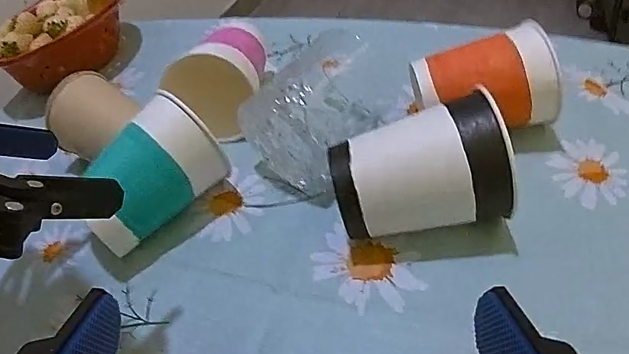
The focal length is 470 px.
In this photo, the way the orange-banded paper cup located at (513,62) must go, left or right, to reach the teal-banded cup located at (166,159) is left.
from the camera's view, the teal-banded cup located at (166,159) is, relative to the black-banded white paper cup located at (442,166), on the left.
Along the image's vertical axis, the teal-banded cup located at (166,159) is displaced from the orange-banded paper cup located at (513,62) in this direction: down.
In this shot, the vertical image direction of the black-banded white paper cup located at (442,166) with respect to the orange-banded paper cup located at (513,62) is down.
